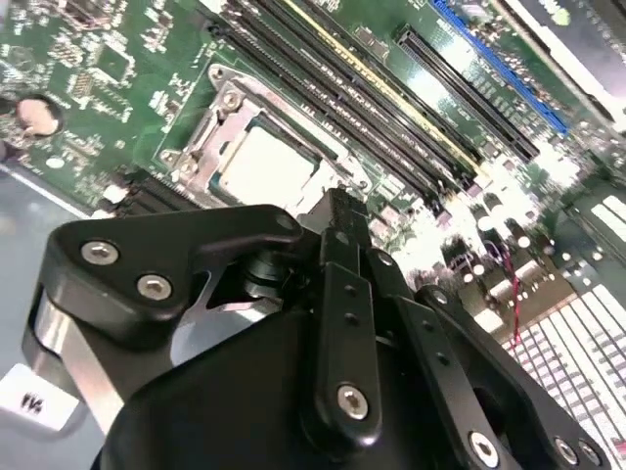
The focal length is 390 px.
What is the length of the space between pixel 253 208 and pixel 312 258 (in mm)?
23

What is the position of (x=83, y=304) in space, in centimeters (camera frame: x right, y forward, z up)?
(-4.1, 6.9, -1.3)

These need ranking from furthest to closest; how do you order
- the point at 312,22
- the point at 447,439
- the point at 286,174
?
1. the point at 286,174
2. the point at 312,22
3. the point at 447,439

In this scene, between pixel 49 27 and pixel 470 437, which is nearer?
pixel 470 437

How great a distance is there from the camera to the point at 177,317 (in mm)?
72

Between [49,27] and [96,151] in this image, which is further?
[96,151]

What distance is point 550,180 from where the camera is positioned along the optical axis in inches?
8.05

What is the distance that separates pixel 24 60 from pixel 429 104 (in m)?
0.205

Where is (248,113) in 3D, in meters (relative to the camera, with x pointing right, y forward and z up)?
(-0.031, 0.192, 0.059)

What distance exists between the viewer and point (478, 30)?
147 millimetres

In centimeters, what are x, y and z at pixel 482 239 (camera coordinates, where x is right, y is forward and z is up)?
(10.0, 22.7, -0.4)

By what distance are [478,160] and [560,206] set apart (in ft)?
0.210

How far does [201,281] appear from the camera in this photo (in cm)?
9.7

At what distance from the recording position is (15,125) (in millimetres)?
213

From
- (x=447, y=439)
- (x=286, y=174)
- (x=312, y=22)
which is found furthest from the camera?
(x=286, y=174)

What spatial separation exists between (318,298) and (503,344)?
175mm

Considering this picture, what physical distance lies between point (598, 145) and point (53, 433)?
0.254 m

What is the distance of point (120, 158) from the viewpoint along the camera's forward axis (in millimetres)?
218

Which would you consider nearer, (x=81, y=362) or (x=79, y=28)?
(x=81, y=362)

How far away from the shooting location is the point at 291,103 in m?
0.194

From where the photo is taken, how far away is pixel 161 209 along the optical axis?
23.1cm

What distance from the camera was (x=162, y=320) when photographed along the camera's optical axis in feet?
0.228

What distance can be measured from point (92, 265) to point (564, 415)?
0.347ft
